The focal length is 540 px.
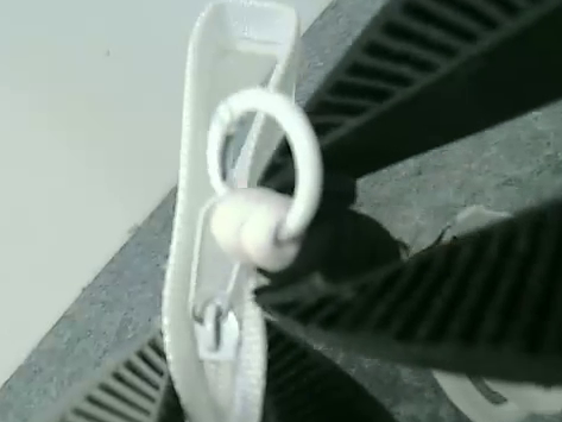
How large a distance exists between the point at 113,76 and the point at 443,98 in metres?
0.411

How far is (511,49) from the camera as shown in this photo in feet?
0.251

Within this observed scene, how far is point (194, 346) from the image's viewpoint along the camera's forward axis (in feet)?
0.357

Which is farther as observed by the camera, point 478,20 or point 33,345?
point 33,345

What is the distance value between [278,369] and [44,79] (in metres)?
0.389

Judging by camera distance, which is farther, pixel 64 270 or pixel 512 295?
pixel 64 270

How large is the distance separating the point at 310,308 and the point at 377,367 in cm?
17.2

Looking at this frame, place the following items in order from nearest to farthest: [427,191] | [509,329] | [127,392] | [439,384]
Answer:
[509,329], [127,392], [439,384], [427,191]

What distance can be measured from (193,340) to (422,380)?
6.26 inches

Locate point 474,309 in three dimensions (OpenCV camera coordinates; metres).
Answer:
(0.025, 0.013, 0.072)

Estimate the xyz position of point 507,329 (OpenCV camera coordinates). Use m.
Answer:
(0.028, 0.015, 0.067)

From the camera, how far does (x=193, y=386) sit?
10.5 centimetres

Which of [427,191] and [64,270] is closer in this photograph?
[427,191]

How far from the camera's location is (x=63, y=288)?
1.508 ft

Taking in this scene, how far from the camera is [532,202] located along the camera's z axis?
268 mm

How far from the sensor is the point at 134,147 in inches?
18.66

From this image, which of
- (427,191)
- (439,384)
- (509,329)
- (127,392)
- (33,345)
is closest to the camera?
(509,329)

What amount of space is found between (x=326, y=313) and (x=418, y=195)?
22.6cm

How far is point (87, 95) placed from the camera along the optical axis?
1.447 feet

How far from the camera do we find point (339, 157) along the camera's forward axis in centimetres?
10.0

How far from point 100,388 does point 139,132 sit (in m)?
0.402

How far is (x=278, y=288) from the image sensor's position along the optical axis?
10.0 cm

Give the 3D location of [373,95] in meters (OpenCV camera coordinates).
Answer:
(0.015, -0.019, 0.089)
